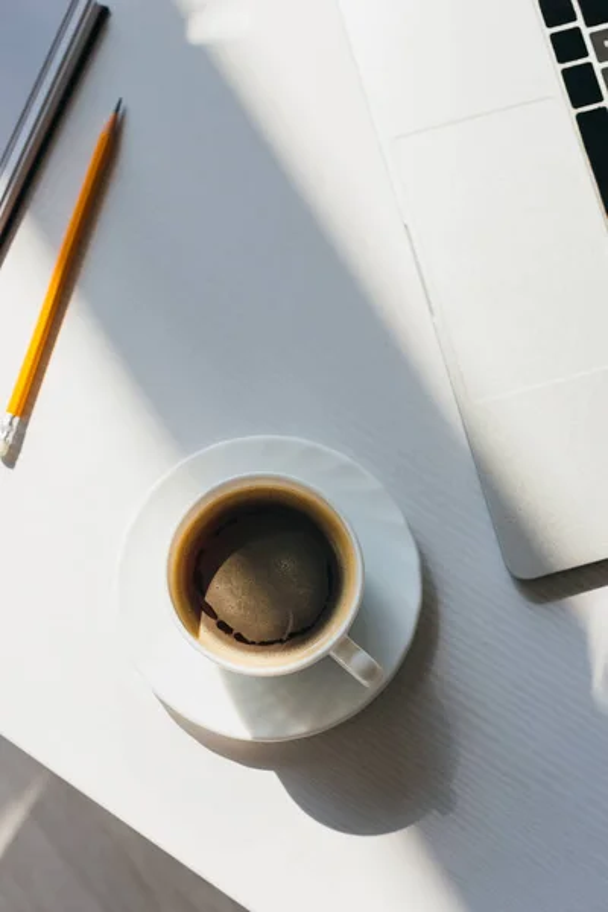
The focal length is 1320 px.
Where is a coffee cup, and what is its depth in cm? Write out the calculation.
Pixel: (268, 579)
Endpoints: (198, 500), (367, 686)
Apparent size = √((367 - 198)² + (686 - 500)²) = 251 px
True size ≈ 11.0 cm
Distance from the camera = focal length × true size / apparent size = 1320 × 11.0 / 251 = 57.8 cm
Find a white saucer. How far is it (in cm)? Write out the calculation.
Pixel: (286, 692)
Endpoints: (158, 695), (383, 488)
Apparent size = √((383 - 158)² + (695 - 488)²) = 306 px
True size ≈ 13.6 cm
Distance from the camera = focal length × true size / apparent size = 1320 × 13.6 / 306 = 58.7 cm
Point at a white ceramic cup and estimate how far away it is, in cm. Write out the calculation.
Pixel: (297, 646)
Endpoints: (205, 494), (365, 686)
Apparent size = √((365 - 205)² + (686 - 494)²) = 250 px
True size ≈ 10.6 cm
Distance from the camera = focal length × true size / apparent size = 1320 × 10.6 / 250 = 56.0 cm
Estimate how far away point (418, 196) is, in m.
0.630
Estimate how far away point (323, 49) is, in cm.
65.9
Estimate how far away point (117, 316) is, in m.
0.637
